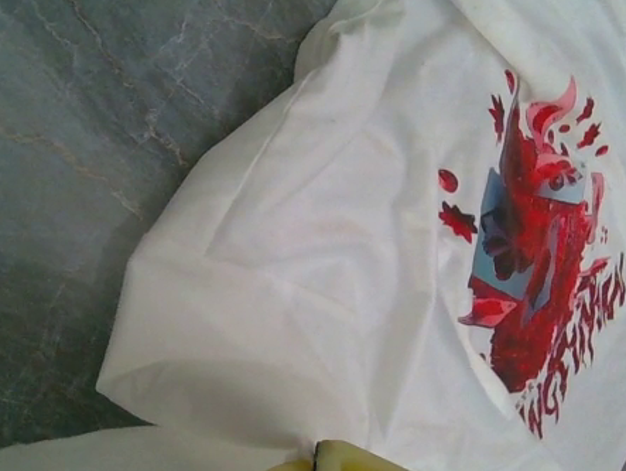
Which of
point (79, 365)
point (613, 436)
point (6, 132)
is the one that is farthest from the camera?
point (613, 436)

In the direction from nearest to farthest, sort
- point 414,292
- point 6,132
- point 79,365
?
point 6,132 → point 79,365 → point 414,292

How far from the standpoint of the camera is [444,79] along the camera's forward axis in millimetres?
292

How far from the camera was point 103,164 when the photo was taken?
19.1 cm

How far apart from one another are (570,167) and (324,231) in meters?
0.244

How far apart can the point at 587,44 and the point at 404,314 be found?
25.8 cm

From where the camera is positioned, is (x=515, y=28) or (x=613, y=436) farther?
(x=613, y=436)

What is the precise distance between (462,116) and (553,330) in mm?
210

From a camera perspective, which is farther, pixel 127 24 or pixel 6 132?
pixel 127 24

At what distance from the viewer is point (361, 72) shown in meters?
0.224

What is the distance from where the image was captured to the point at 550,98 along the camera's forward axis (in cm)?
35.9

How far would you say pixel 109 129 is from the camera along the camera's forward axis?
19.1cm

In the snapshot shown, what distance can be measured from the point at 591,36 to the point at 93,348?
1.277ft

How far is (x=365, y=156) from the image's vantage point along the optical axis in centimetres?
25.6

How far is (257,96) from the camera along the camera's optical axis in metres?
0.230

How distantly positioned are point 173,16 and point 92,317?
0.364ft

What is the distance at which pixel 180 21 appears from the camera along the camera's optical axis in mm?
205

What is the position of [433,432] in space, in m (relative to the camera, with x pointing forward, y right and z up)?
(0.313, 0.069, -0.113)

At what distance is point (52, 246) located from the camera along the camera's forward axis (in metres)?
0.182

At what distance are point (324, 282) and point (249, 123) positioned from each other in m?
0.078

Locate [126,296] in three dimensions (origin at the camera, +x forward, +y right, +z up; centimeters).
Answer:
(18.5, -6.3, -2.1)

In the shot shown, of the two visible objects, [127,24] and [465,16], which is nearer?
[127,24]

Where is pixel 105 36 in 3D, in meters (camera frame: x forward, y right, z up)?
(0.188, -0.069, 0.066)
